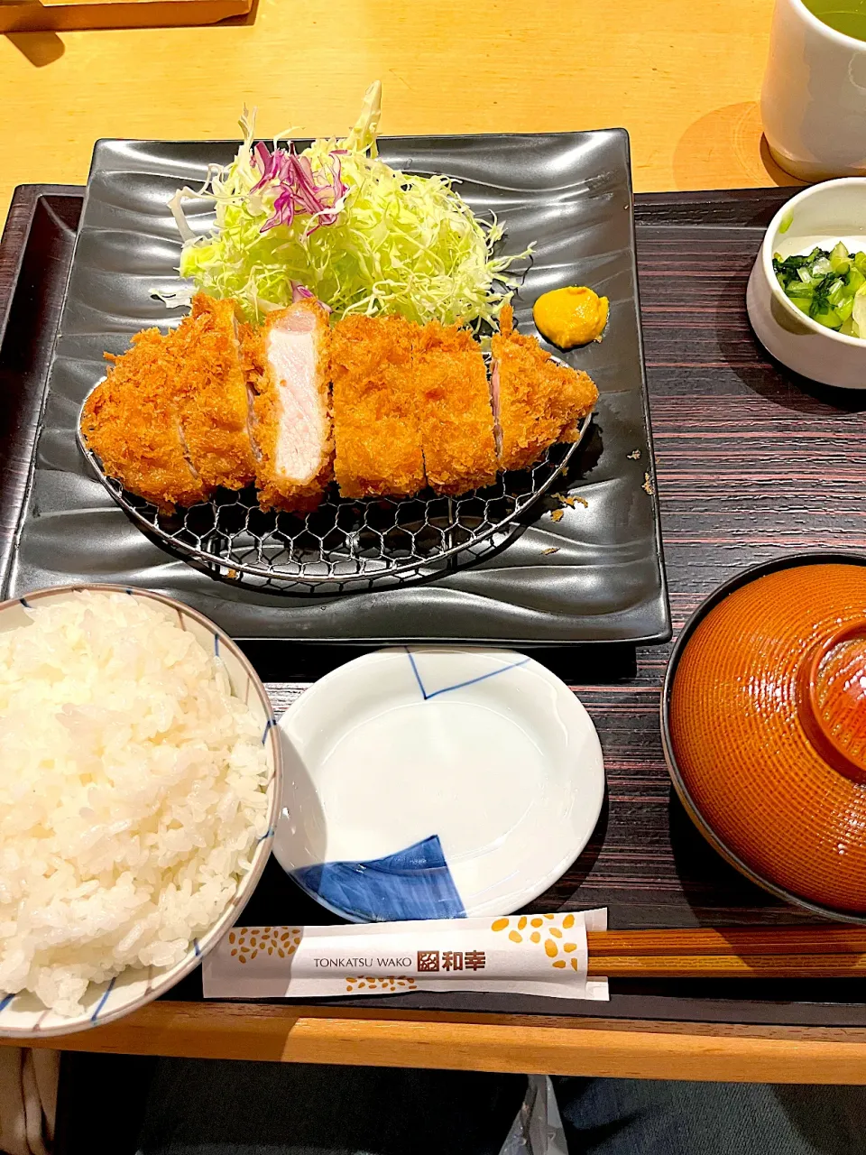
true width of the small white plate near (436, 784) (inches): 4.1
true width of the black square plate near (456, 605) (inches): 9.1
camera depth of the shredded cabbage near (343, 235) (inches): 15.4
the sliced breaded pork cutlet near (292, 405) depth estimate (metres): 0.361
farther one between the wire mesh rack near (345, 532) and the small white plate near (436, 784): wire mesh rack
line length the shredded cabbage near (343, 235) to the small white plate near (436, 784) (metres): 0.223
